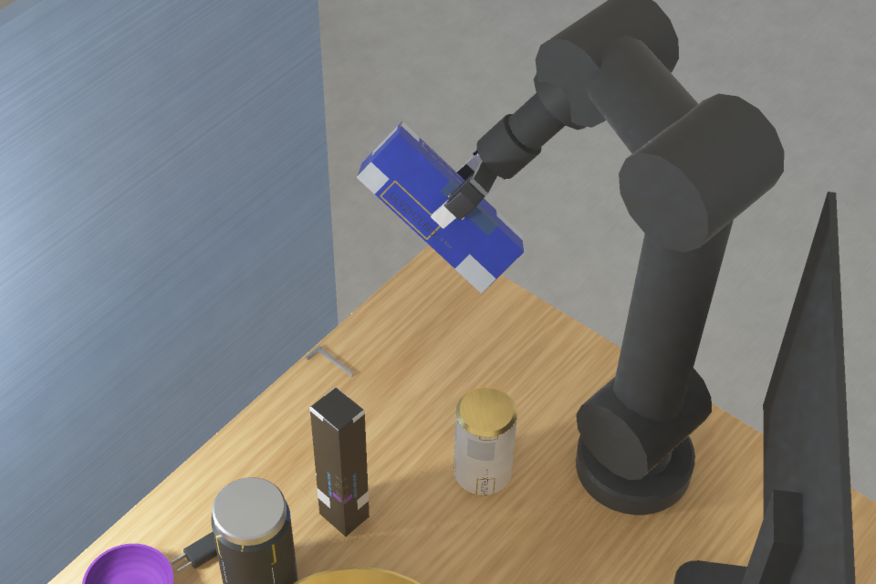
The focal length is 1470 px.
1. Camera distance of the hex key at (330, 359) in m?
approx. 1.77 metres
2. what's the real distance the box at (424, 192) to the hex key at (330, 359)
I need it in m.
approx. 0.27 metres
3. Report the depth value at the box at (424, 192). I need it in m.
approx. 1.61 metres
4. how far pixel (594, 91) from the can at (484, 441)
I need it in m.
approx. 0.39 metres
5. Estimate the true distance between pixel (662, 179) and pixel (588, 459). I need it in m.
approx. 0.47 metres
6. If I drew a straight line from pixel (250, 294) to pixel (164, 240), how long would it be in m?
approx. 0.24 metres
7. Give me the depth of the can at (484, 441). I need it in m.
approx. 1.57 metres
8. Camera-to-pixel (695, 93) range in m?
approx. 3.08 metres
